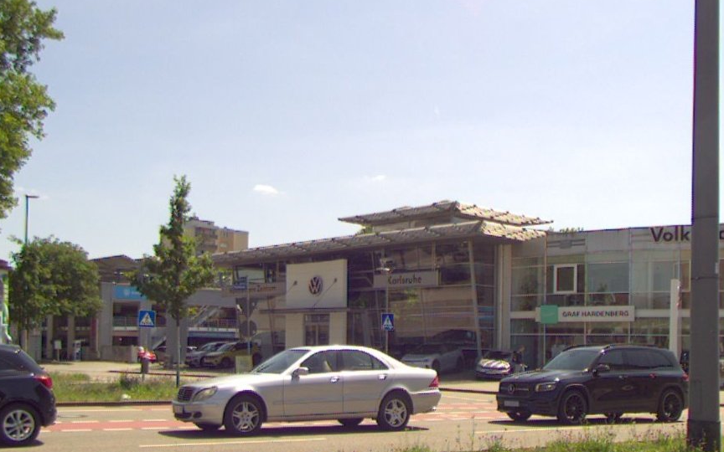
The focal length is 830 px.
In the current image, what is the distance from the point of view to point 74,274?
7363 centimetres

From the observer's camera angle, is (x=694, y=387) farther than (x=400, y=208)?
No

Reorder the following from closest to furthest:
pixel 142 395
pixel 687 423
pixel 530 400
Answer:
pixel 687 423 < pixel 530 400 < pixel 142 395

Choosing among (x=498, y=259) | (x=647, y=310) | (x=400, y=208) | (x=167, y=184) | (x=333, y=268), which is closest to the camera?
(x=167, y=184)

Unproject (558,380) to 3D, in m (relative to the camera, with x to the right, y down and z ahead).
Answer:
(4.03, 3.06, 16.85)

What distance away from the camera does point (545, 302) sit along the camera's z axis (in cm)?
4249

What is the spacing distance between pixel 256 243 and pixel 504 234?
16220 mm

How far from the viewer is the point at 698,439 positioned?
10.5m

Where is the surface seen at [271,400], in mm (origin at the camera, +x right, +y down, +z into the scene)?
(-1523, 2811, 13552)

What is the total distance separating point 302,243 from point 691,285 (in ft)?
130

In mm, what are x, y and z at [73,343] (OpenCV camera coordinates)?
(-27014, 10535, 75535)

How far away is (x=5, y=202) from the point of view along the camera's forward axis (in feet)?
126

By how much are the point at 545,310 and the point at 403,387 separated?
28.8m

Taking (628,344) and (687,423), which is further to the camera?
(628,344)

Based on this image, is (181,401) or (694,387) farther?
(181,401)

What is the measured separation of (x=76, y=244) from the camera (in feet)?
258

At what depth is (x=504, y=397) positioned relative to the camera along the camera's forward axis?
56.9ft

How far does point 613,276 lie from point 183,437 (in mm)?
33123

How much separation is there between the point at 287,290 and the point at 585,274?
18019 mm

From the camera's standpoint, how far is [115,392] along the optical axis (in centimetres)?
2134

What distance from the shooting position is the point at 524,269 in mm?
45645

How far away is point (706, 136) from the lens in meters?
11.1

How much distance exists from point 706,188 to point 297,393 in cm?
702
